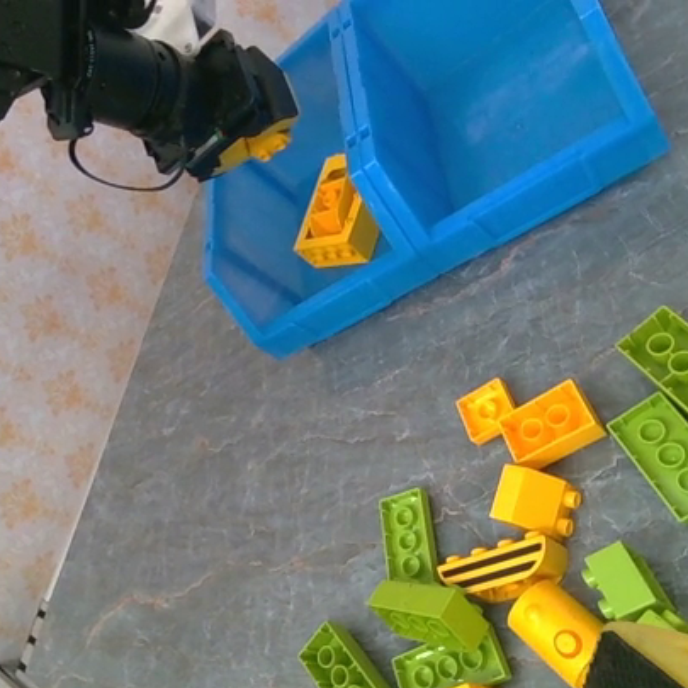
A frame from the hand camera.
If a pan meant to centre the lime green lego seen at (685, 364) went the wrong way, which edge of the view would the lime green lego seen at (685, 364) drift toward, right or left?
right
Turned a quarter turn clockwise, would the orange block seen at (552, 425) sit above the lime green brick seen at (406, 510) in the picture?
no
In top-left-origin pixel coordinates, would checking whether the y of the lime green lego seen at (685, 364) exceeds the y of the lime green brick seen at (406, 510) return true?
no
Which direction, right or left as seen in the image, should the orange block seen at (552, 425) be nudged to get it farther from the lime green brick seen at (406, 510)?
right
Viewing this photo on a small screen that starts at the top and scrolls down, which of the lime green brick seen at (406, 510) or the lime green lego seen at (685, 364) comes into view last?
the lime green brick
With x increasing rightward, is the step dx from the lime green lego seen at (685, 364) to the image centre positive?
no
